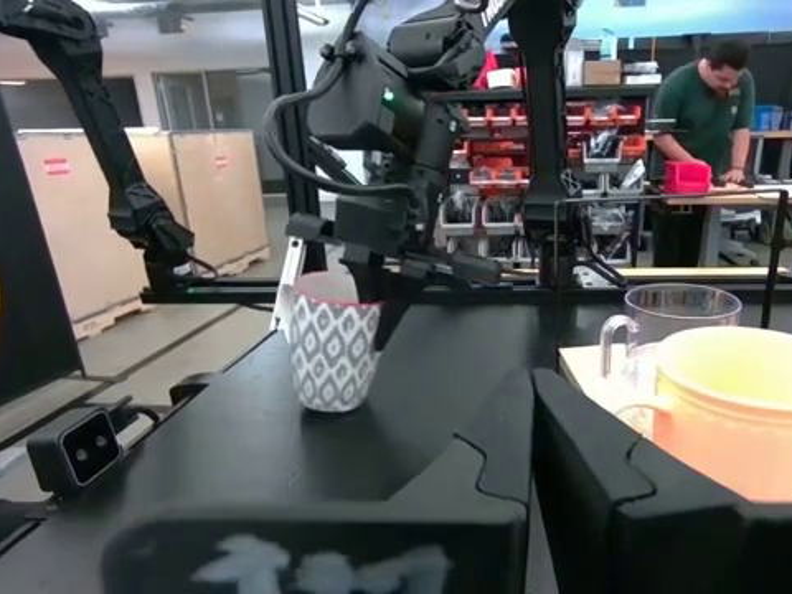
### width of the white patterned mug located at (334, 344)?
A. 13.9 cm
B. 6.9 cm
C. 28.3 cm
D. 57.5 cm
B.

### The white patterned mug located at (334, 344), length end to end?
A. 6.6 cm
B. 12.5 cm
B.

